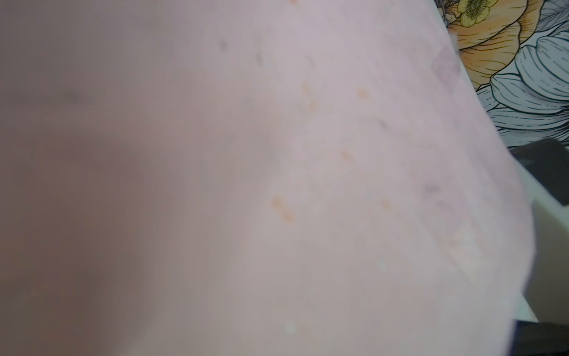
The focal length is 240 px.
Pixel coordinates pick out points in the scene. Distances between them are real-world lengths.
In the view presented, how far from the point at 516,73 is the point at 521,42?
0.047 m

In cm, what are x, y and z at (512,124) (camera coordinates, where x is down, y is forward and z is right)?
(-9.5, 49.2, 43.0)

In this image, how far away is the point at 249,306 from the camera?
103 mm

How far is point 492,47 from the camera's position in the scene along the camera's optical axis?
19.04 inches

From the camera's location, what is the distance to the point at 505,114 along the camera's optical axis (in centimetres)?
49.4

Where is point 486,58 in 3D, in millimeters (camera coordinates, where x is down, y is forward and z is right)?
(-213, 493, 384)

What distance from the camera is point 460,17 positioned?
50.3 cm

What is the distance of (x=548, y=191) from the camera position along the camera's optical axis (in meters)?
0.114

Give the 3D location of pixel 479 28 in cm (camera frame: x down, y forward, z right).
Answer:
(-26.4, 48.9, 36.7)

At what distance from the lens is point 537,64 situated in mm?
451

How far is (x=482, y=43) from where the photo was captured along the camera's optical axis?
49.2 centimetres

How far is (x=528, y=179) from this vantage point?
11.7 centimetres

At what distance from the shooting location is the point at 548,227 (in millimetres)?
112
